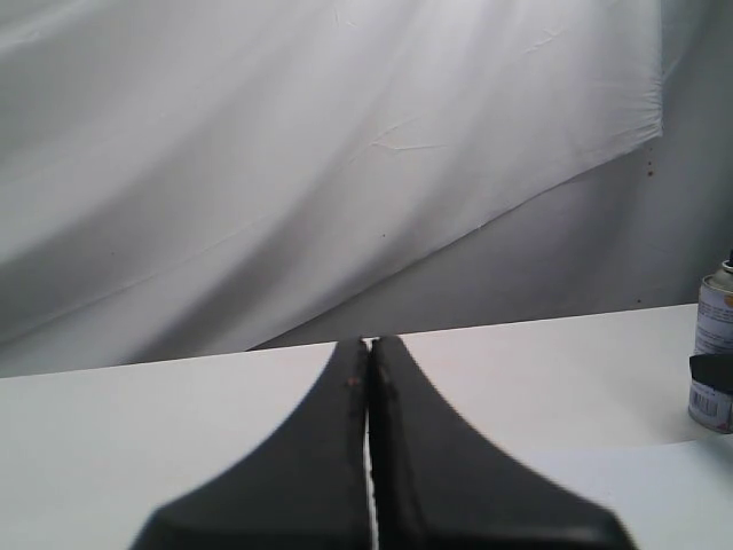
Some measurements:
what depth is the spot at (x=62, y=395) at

approx. 65.2 centimeters

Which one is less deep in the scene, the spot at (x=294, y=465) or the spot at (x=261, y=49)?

the spot at (x=294, y=465)

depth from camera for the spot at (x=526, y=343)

approx. 69.4 centimeters

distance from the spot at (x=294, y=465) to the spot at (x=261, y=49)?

approx. 79.4 centimeters

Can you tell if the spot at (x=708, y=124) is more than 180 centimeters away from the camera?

no

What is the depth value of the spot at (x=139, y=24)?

approx. 76.0 centimeters

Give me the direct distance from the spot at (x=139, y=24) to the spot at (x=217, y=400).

approx. 50.6 centimeters

